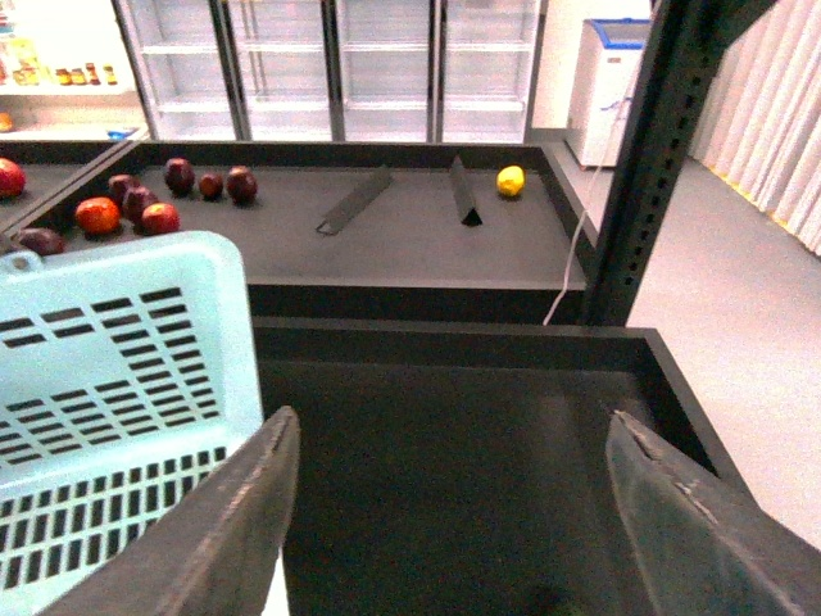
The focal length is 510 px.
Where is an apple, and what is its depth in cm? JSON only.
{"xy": [13, 179], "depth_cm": 127.2}
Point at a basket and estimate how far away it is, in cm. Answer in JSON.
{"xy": [130, 392], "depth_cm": 37.9}
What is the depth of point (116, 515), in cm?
40.1
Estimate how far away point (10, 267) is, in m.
0.291
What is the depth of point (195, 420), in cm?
41.9
